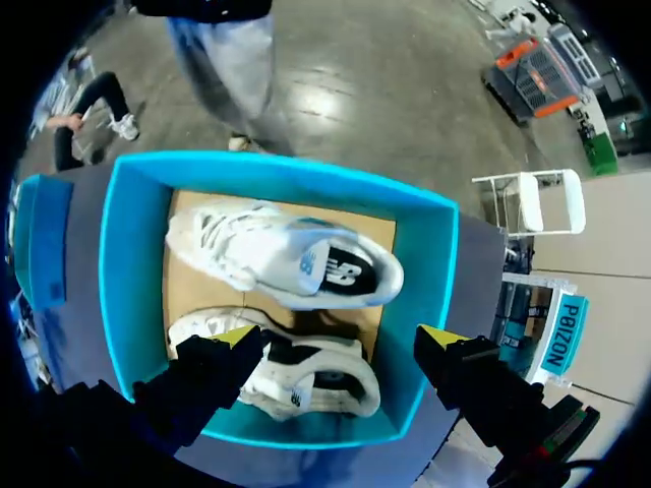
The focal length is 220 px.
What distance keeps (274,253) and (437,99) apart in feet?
6.097

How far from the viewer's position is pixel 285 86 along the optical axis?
1026mm

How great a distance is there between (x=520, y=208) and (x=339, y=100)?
1.909m

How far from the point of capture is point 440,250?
0.210 meters

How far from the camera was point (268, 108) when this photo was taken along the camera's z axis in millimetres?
513

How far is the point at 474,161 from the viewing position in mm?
1365

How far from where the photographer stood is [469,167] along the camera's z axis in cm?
134.9

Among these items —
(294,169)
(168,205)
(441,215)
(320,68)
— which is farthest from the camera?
(320,68)

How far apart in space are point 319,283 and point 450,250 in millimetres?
134

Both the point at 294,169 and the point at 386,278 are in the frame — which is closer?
the point at 294,169

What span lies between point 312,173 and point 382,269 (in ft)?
0.385

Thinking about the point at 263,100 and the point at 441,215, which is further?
the point at 263,100

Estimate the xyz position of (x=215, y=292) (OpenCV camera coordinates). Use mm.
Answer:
(-179, 61, 267)

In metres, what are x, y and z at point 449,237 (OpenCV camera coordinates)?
(0.112, -0.013, 0.200)

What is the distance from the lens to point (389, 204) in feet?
0.779

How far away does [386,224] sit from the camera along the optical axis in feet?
1.057

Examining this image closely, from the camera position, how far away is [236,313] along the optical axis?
252 millimetres

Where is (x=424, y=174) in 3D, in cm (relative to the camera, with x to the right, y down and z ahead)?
(54.6, -48.7, 124.4)

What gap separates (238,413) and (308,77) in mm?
1595

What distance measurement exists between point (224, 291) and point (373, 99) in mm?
1439

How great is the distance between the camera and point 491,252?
387 mm

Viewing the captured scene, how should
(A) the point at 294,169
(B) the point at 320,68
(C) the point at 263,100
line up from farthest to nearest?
(B) the point at 320,68 → (C) the point at 263,100 → (A) the point at 294,169

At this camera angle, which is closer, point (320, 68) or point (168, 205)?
point (168, 205)
